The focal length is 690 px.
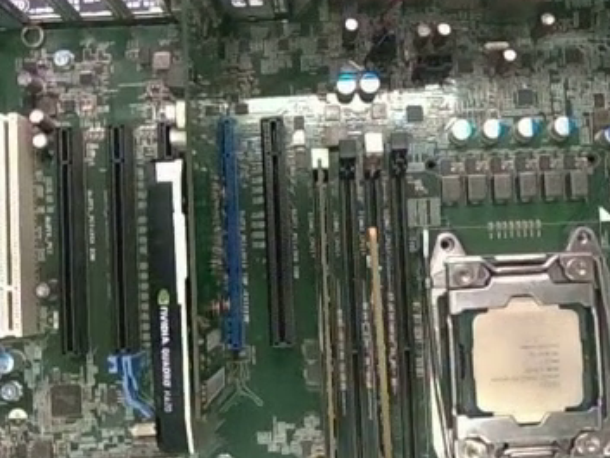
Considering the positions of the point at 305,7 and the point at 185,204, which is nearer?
the point at 185,204

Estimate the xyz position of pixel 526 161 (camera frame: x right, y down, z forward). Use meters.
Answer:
(0.090, -0.028, 0.274)

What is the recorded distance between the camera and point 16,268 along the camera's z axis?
0.264 metres

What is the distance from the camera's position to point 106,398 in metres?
0.276

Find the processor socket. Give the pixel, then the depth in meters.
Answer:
(526, 356), 0.262 meters

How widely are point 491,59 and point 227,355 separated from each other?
158mm

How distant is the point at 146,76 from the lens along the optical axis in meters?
0.283

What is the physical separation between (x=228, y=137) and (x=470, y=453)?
15.6cm

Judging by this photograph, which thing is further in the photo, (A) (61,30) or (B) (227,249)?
(A) (61,30)

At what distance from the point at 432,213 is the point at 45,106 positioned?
162 millimetres

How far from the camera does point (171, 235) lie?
208 mm

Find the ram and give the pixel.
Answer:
[381, 365]

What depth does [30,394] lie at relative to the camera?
277 mm

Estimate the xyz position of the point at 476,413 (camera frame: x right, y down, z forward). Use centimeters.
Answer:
(6.7, 7.3, 26.4)

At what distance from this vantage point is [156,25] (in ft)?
0.933

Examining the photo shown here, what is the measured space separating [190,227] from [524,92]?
152mm

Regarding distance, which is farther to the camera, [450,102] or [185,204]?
[450,102]

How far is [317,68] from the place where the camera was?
0.281m

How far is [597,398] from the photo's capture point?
0.261 meters
